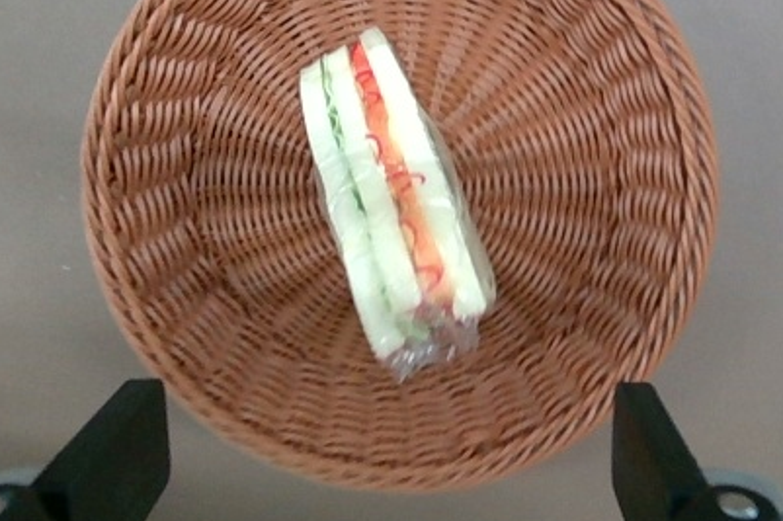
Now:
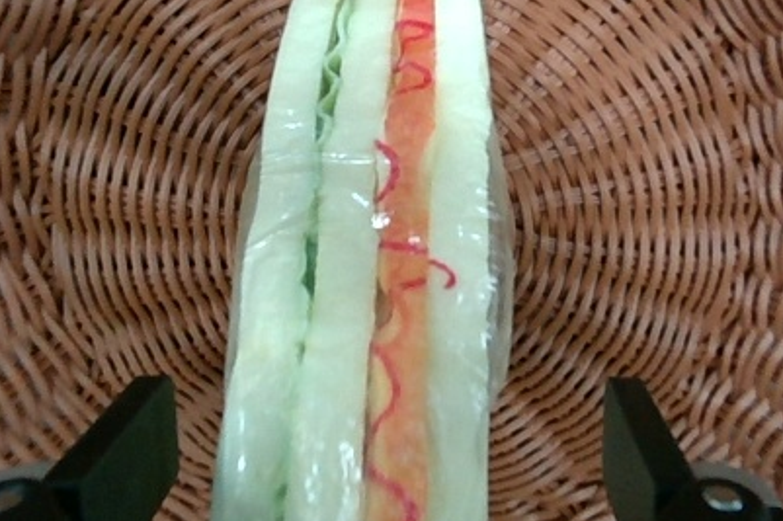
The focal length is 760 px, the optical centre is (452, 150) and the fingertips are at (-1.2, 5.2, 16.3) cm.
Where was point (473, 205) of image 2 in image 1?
[420, 143]
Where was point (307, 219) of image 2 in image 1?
[349, 182]
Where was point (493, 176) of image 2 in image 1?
[428, 128]
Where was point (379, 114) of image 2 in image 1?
[362, 122]
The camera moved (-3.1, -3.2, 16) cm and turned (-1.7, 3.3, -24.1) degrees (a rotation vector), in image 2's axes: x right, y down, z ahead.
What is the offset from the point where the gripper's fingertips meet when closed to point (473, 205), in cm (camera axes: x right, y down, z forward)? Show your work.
Match in image 1: (420, 143)
Lens distortion: small
With the camera's turn undone = (420, 143) rotated by (1.7, -3.3, 24.1) degrees = (388, 99)
Disparity in y = 99 − 205 = -106 px
Pixels from centre = 99 − 150 = -51 px
Depth = (focal length × move down − pixels from centre × move ahead) / disparity = (760 × (-3.2) − (-51) × 16) / (-106) = (-2432 − (-816)) / (-106) = -1616 / (-106) = 15.2 cm
Right of the camera = (x − centre x) × depth / focal length = (473 − 452) × 15.2 / 760 = 0.4 cm
Down from the camera = (y − centre y) × depth / focal length = (205 − 150) × 15.2 / 760 = 1.1 cm
From the fingertips = (right, down, depth) − fingertips = (0.4, 1.1, 15.2) − (-1.2, 5.2, 16.3) = (1.6, -4.1, -1.1) cm
Between the fingers? no
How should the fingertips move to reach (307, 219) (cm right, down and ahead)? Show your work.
Match in image 1: (349, 182)
Lens distortion: small
With the camera's turn undone = (349, 182) rotated by (1.7, -3.3, 24.1) degrees = (306, 106)
Disparity in y = 106 − 219 = -113 px
Pixels from centre = 106 − 150 = -44 px
Depth = (focal length × move down − pixels from centre × move ahead) / disparity = (760 × (-3.2) − (-44) × 16) / (-113) = (-2432 − (-704)) / (-113) = -1728 / (-113) = 15.3 cm
Right of the camera = (x − centre x) × depth / focal length = (307 − 452) × 15.3 / 760 = -2.9 cm
Down from the camera = (y − centre y) × depth / focal length = (219 − 150) × 15.3 / 760 = 1.4 cm
From the fingertips = (right, down, depth) − fingertips = (-2.9, 1.4, 15.3) − (-1.2, 5.2, 16.3) = (-1.7, -3.8, -1.0) cm
Between the fingers? no
